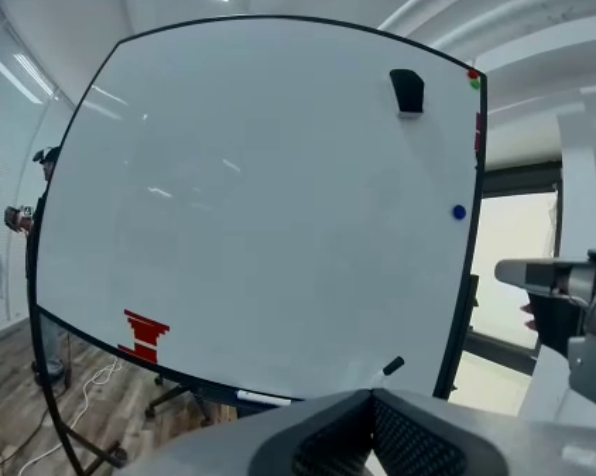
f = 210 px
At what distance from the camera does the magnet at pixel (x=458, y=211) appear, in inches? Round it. 14
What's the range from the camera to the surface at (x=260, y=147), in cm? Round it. 42
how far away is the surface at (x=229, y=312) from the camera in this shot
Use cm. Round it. 39
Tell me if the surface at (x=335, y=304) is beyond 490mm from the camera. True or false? False.
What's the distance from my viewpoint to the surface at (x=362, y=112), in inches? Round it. 16
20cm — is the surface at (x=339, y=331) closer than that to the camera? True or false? False.
